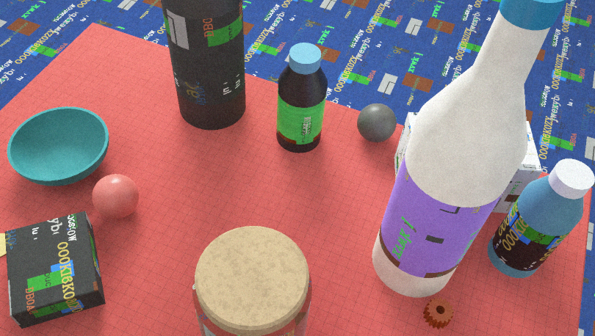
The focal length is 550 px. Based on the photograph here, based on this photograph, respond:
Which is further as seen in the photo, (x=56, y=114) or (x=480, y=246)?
(x=56, y=114)

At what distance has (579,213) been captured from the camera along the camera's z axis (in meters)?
0.44

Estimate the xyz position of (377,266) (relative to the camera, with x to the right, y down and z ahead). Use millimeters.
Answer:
(74, 91, 503)

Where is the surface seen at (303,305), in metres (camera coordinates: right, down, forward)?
(0.004, 0.093, 0.370)

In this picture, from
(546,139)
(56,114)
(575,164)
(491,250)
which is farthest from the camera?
(546,139)

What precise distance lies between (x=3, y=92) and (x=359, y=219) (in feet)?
5.61

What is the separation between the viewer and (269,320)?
345mm

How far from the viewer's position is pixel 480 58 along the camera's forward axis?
0.32 m

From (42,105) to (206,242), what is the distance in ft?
0.86

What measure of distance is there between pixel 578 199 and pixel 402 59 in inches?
66.64

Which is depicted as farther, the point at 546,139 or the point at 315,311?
the point at 546,139

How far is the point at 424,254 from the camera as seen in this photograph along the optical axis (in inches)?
17.17

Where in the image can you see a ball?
[115,196]

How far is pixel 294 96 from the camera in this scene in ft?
1.73

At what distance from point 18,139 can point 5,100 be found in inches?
57.77

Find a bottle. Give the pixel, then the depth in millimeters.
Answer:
[463,152], 345 millimeters

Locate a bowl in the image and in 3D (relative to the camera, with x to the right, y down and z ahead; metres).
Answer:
(59, 146), at (-0.252, -0.023, 0.576)

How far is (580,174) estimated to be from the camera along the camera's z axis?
425 millimetres

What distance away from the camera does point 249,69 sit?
6.507ft

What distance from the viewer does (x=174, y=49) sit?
529 millimetres
